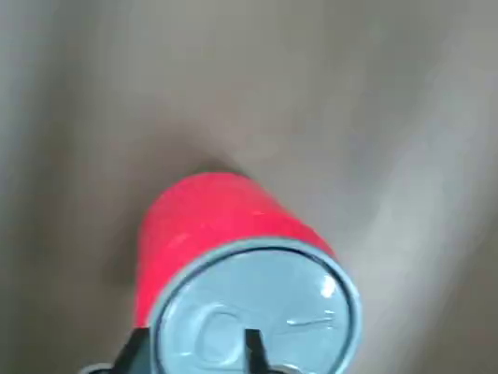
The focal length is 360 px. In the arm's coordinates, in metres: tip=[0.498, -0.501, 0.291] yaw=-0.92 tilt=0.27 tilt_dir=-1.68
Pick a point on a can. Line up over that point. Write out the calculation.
Can: at (229, 266)
Where the gripper would land: (177, 253)
Gap right in the image ≈ 0.033 m
Gap up in the image ≈ -0.004 m
Image right, in the arm's axes = (cos(yaw), sin(yaw)) = (cos(-0.92), sin(-0.92)) = (0.606, -0.796)
Image up, in the arm's axes = (-sin(yaw), cos(yaw)) = (0.796, 0.606)
Move = gap right × image right + gap up × image up = 0.033 × (0.606, -0.796) + (-0.004) × (0.796, 0.606) = (0.017, -0.029) m
New position = tip + move = (0.498, -0.501) + (0.017, -0.029) = (0.515, -0.530) m
Length of the move = √(0.017² + (-0.029)²) = 0.034 m
Lined up to begin with (within 0.02 m)? 0.034 ≥ 0.02, so no
